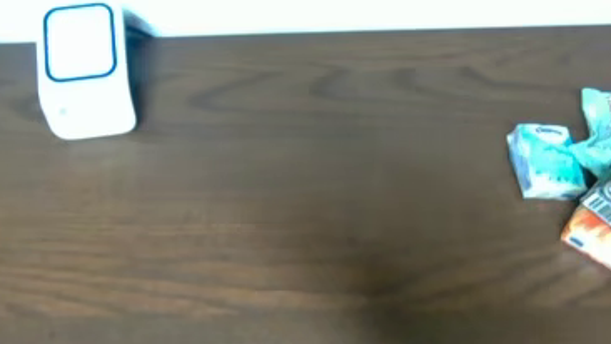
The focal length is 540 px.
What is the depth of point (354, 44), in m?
0.645
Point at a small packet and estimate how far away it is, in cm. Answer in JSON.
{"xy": [550, 177], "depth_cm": 50.1}
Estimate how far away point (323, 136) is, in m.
0.574
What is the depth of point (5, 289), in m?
0.497
